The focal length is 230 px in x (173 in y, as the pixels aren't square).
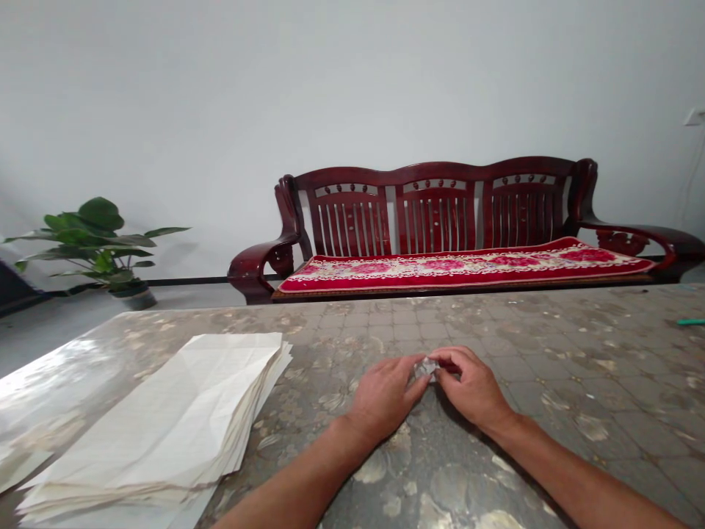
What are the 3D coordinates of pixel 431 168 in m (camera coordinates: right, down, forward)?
(0.430, -0.689, 1.184)

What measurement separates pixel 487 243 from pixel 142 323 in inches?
59.30

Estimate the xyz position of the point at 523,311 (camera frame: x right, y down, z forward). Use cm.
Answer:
(40.3, 14.8, 49.0)

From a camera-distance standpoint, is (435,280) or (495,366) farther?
(435,280)

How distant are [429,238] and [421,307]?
2.936 feet

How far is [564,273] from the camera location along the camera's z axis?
82.1cm

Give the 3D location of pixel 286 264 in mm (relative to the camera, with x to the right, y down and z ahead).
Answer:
(-333, -3, 1275)

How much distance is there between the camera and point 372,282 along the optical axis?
96.9 centimetres

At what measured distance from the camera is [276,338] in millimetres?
482

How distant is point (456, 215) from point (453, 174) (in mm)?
292

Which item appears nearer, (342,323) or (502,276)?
(342,323)

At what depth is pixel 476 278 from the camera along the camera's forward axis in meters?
0.878

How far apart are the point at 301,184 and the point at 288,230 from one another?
0.353m

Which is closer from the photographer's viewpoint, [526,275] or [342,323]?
[342,323]

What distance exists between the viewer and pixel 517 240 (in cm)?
124.8

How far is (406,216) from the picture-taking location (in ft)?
4.321

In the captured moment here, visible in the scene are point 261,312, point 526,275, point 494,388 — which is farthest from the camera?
point 526,275

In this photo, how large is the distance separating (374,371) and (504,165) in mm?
1448

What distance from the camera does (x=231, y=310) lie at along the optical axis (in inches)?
27.68

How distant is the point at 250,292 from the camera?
3.334 ft

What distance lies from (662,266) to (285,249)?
1.650 meters

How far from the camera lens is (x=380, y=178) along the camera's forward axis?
1.254 metres

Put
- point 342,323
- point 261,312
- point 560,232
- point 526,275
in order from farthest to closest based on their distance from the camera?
point 560,232, point 526,275, point 261,312, point 342,323
